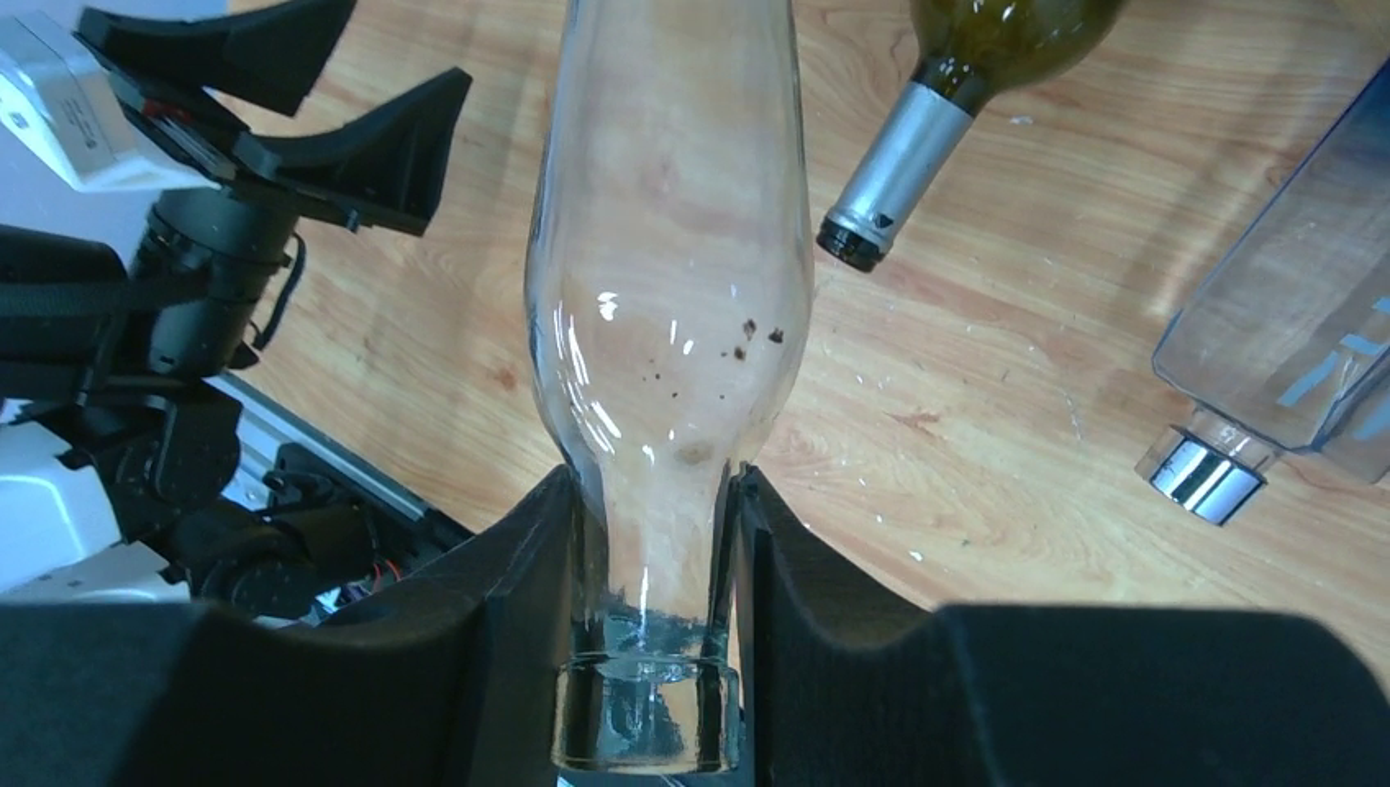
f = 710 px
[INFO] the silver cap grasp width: 0.022 m
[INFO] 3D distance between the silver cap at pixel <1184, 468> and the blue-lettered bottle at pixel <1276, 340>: 0.051 m
